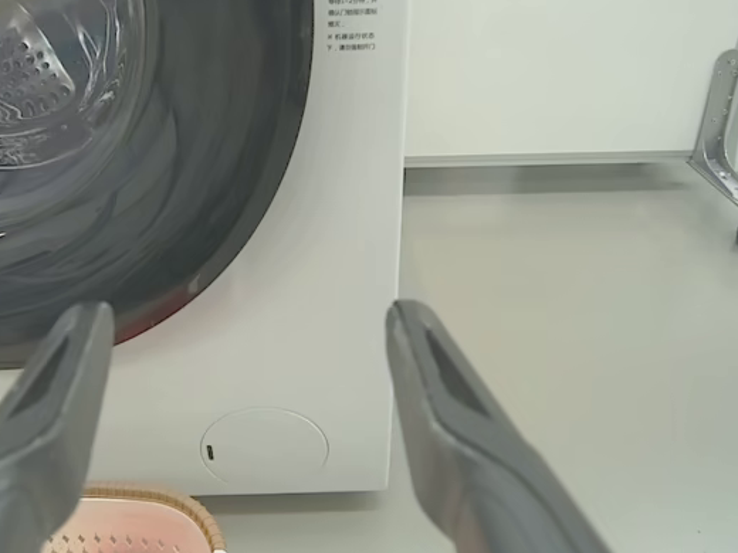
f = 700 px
How far from the camera would you say the basket seen at <138, 533> is (m)? 0.470m
Please estimate how far point <155, 512> lies from the basket seen at <138, 533>. Measure in m. 0.028m
How much more distant than point <562, 297> is point <569, 187> (m)? 0.229m
is point <605, 341> further away than 1.7m from cam
(yes/no) no
Which one is more in the foreground, point <307, 34> or point <87, 57>? point <307, 34>
Compared with point <155, 512>, is point <650, 346> farther from the camera? (yes/no) yes
